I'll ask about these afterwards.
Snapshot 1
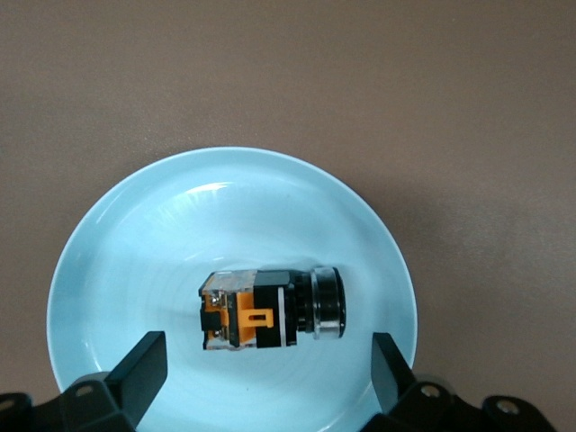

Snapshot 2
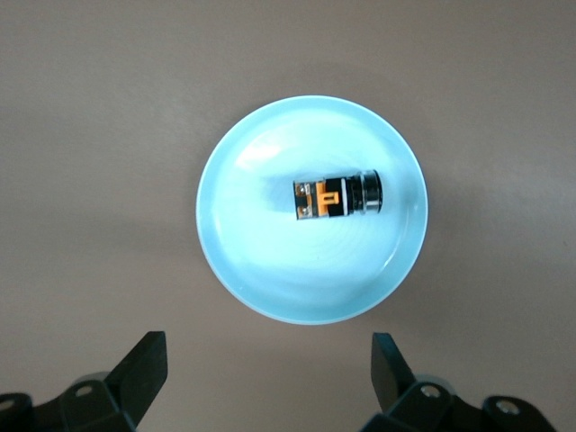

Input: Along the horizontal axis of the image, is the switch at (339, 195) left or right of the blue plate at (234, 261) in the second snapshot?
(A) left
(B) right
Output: B
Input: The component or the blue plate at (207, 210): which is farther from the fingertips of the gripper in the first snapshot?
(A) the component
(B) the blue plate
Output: B
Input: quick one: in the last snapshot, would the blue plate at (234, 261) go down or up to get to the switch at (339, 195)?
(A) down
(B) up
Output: B
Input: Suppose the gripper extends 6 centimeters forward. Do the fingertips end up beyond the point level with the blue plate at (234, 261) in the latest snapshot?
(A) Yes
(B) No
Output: B
